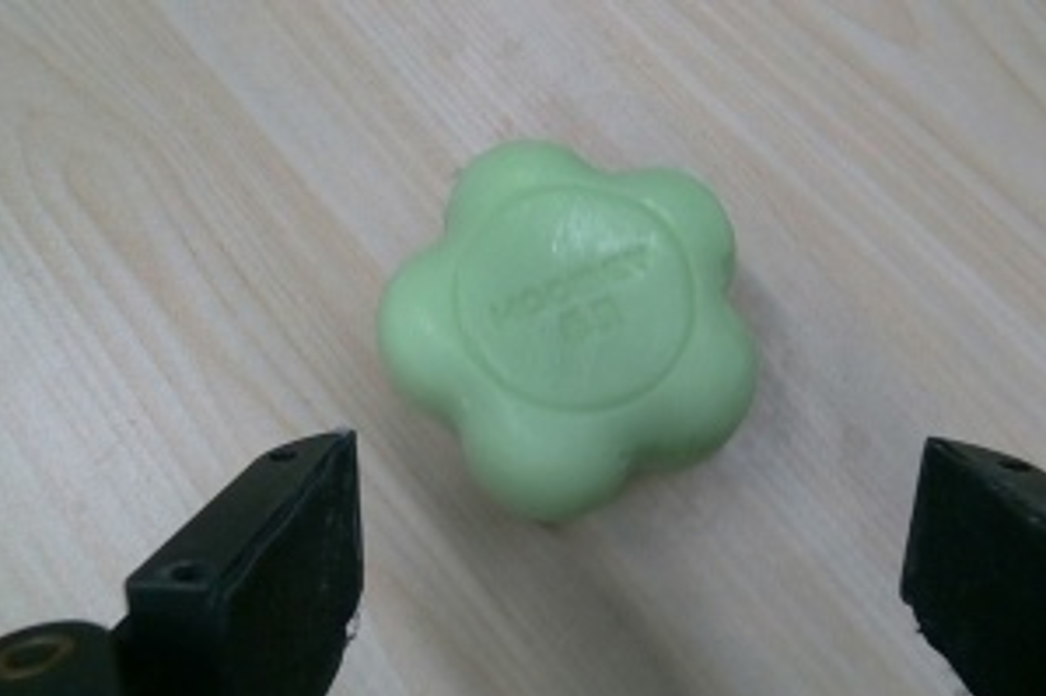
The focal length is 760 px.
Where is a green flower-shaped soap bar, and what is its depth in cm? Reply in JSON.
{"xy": [568, 341], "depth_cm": 12.0}
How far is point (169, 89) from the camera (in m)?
0.165
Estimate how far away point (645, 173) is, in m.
0.133
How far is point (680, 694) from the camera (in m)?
0.145
